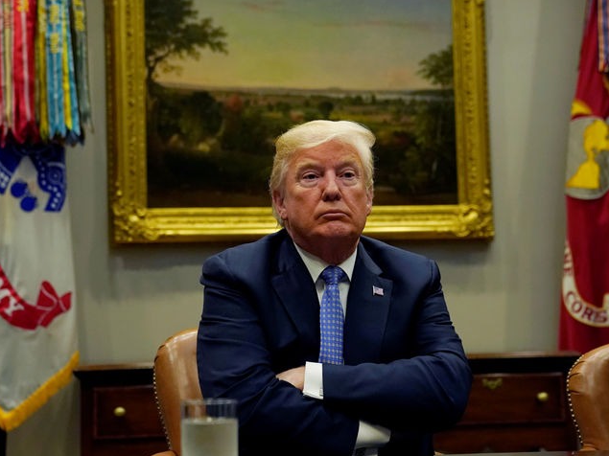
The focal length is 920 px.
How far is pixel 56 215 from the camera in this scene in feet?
13.8

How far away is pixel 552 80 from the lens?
4.82 meters

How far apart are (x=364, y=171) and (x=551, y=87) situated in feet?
7.98

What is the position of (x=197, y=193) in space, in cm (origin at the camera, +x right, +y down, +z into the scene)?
(-53, -17, 454)

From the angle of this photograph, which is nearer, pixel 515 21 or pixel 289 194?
pixel 289 194

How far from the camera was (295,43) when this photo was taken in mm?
4661

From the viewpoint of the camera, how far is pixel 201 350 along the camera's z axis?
8.14 ft

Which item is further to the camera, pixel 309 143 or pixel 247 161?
pixel 247 161

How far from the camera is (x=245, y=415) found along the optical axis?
225 cm

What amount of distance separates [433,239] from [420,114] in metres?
0.65

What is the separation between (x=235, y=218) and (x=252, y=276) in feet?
6.61

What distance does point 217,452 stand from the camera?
1.23 meters

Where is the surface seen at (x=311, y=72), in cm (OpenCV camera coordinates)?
(3, -79, 465)

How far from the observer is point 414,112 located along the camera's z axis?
4716 mm

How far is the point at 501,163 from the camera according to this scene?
4764 mm

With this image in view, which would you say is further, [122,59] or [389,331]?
[122,59]

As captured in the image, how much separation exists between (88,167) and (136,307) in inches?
28.4

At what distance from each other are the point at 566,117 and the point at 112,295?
2.50m

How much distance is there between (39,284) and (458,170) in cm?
212

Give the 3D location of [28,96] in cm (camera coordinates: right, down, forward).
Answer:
(-118, -56, 399)

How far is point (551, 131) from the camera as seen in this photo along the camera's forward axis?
480 cm
